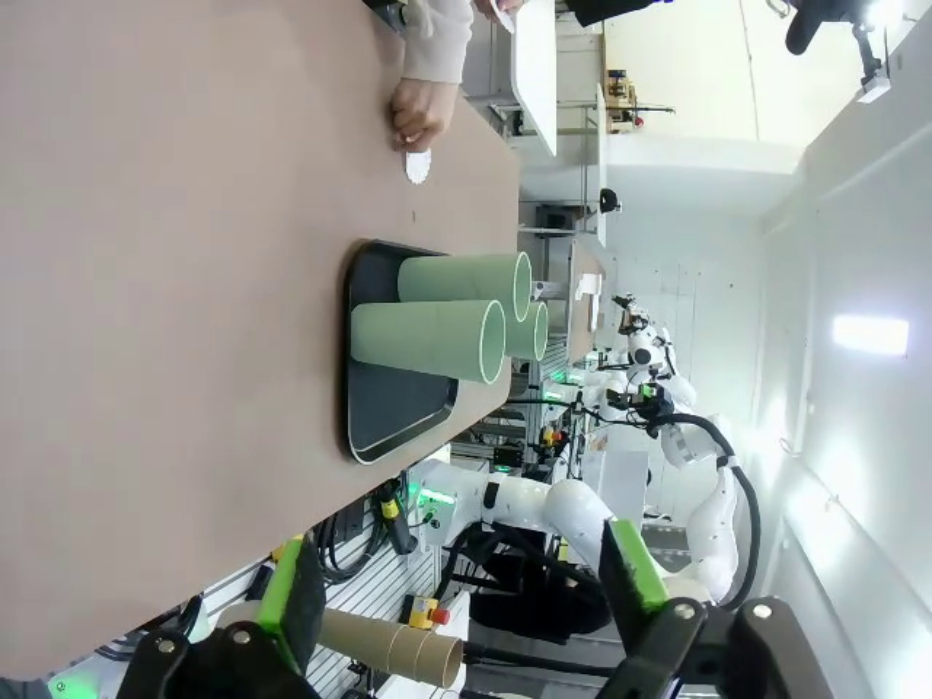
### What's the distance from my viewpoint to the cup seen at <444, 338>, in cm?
Close to 51.5 centimetres.

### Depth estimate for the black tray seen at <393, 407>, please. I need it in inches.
Depth: 27.1 inches.

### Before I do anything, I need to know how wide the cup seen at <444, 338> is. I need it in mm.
Looks like 73 millimetres.

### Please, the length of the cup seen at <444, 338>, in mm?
around 166 millimetres

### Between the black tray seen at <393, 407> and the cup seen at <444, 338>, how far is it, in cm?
Best guess: 20.6 centimetres.

